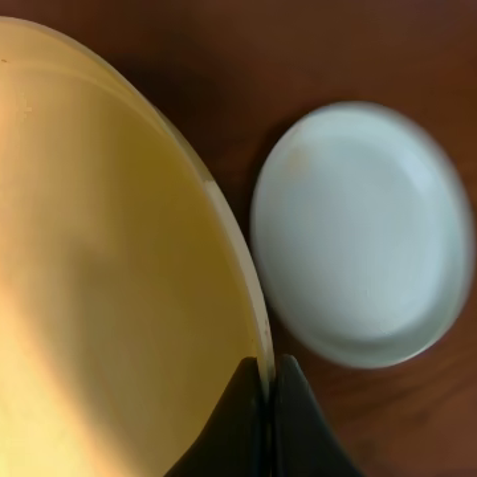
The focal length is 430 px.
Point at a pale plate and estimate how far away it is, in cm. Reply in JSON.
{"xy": [363, 232], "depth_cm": 32.6}
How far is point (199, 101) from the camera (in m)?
0.294
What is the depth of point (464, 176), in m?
0.384
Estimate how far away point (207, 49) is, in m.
0.303
